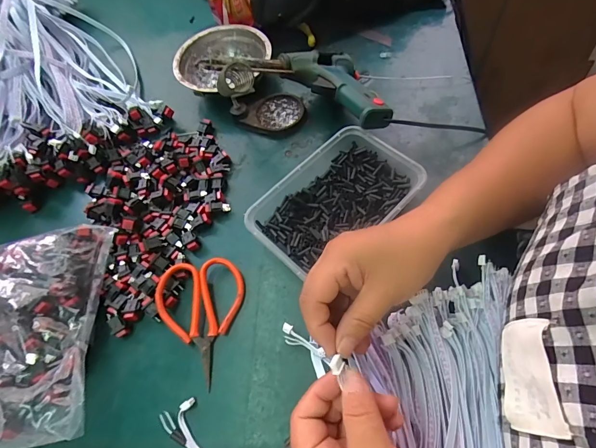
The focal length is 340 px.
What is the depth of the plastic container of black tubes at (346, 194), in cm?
35.8
